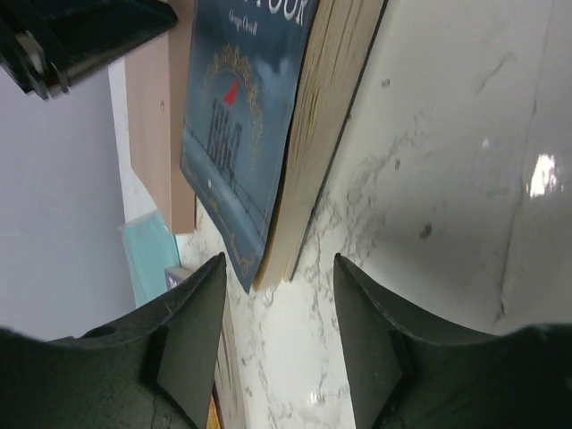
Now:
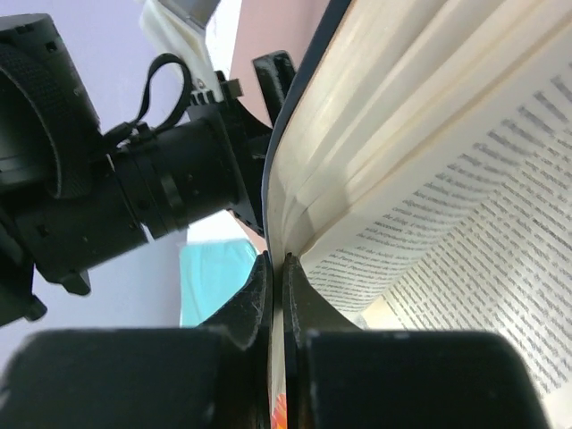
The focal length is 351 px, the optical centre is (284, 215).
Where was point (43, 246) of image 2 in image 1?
moved
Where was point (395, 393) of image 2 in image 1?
on the gripper
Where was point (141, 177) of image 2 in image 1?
moved
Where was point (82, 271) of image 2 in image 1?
moved
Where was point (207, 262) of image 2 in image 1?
[141, 241]
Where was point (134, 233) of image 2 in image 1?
moved
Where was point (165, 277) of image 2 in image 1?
[113, 263]
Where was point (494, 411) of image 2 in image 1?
on the gripper
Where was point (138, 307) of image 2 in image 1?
[89, 298]
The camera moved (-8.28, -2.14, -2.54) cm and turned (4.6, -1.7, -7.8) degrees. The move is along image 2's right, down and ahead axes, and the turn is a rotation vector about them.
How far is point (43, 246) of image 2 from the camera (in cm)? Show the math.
In image 1: it moved, so can't triangulate
Depth ~ 16.2 cm
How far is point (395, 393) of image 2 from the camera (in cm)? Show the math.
In image 1: it moves with the camera, so can't triangulate
Depth ~ 3.1 cm
